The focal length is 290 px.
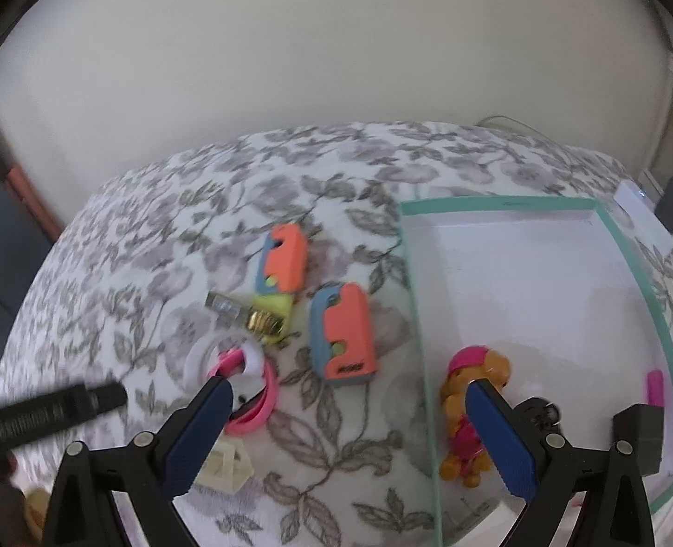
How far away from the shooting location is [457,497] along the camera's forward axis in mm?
120

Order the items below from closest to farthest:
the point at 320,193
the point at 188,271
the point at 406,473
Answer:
the point at 406,473 → the point at 188,271 → the point at 320,193

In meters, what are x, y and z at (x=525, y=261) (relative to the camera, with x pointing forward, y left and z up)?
(0.209, -0.164, 0.014)

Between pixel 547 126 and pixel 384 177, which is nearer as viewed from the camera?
pixel 384 177

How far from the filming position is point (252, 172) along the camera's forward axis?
0.377 metres

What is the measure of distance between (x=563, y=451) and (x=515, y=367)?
128mm

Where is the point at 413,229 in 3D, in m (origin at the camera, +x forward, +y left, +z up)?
(0.247, -0.068, 0.040)

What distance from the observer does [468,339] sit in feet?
0.597

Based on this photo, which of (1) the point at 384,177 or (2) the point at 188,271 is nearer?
(2) the point at 188,271

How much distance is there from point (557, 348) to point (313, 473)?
195mm

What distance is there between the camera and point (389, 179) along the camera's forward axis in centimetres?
30.6

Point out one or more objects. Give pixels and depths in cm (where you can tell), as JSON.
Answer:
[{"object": "pink ring", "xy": [257, 411]}, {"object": "dark toy car", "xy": [539, 414], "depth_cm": 11.9}, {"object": "gold-ended stick", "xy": [244, 315], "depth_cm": 19.7}, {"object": "plain wall", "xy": [294, 61], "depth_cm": 37.6}, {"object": "pale clear box", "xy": [225, 468]}, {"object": "toy pup", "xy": [456, 408], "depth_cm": 11.4}]

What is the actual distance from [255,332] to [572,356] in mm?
235

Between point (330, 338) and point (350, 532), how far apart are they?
132 mm

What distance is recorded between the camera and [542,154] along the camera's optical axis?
308mm

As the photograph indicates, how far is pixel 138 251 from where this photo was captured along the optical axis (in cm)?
33.2

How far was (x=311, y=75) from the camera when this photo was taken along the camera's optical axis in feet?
1.288

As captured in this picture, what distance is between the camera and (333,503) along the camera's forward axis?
135 millimetres
